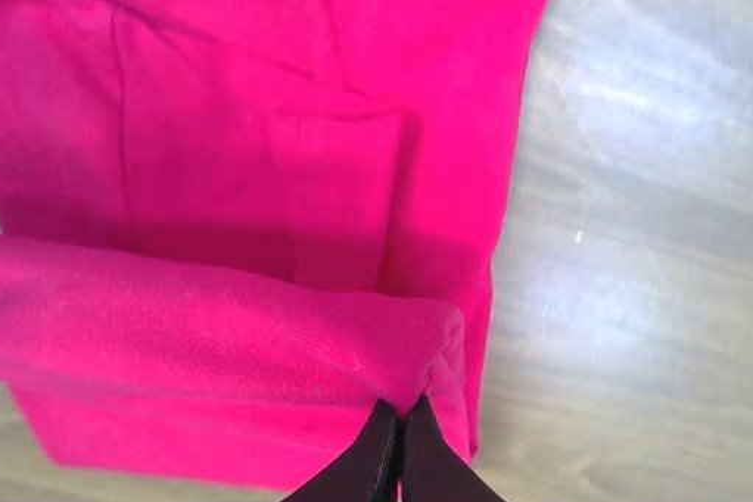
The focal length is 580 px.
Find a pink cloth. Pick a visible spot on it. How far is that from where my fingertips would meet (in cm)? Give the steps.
Where the fingertips would meet: pixel (406, 407), depth ≈ 14.9 cm
Pink cloth: pixel (233, 165), depth ≈ 24.5 cm
Forward = object depth - fingertip depth = 24.5 - 14.9 = 9.6 cm
Right of the fingertips ≈ -7.7 cm
Down from the fingertips ≈ -9.0 cm
Distance = √(forward² + right² + down²) = √(9.6² + (-7.7)² + (-9.0)²) = 15.2 cm
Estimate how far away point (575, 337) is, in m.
0.28
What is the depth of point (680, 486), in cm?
31.3
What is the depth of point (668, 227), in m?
0.25
